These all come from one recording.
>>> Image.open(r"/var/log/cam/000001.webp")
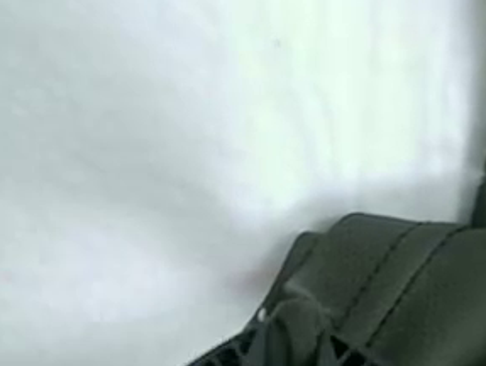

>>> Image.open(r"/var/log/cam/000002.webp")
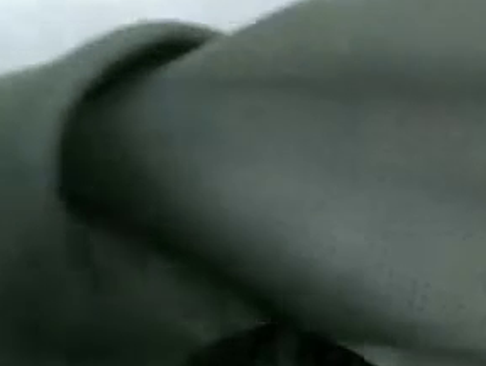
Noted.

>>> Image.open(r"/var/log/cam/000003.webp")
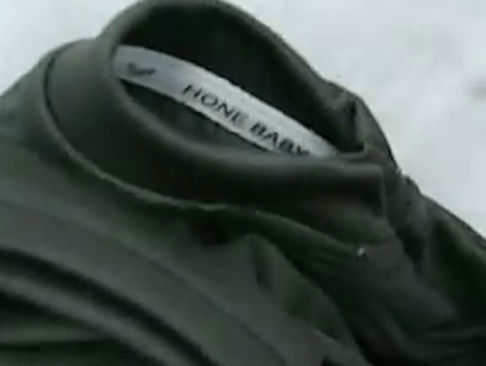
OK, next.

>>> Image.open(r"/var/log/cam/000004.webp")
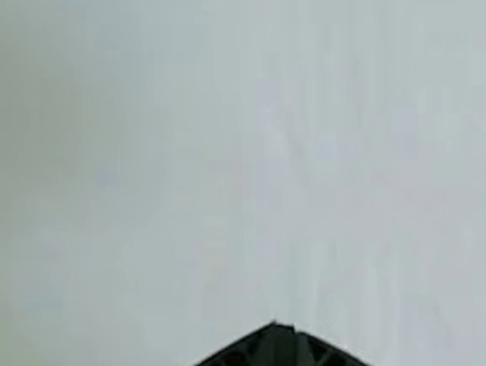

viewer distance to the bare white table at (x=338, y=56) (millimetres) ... 228
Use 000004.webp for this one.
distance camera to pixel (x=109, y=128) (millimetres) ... 248
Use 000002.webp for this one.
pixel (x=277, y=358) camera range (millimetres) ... 119
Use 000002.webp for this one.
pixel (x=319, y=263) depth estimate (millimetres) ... 115
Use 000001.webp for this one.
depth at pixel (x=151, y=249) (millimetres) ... 155
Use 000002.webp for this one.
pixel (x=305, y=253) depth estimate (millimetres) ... 115
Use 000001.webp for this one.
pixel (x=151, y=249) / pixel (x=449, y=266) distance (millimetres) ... 59
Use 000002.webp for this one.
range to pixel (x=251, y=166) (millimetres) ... 113
